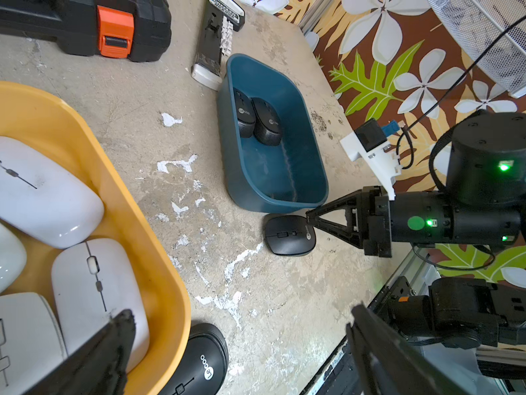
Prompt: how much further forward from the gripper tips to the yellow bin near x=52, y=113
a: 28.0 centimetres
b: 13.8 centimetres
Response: b

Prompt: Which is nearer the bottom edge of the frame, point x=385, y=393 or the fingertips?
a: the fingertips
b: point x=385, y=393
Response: b

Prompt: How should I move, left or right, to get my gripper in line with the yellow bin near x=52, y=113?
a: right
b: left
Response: b

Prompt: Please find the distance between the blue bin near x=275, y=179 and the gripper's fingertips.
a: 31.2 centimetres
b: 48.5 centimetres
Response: a

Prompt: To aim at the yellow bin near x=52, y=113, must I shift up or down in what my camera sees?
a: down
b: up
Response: b

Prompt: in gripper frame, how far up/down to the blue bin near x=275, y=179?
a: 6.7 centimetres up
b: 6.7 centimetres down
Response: b

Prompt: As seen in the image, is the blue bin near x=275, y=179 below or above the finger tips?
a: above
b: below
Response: a

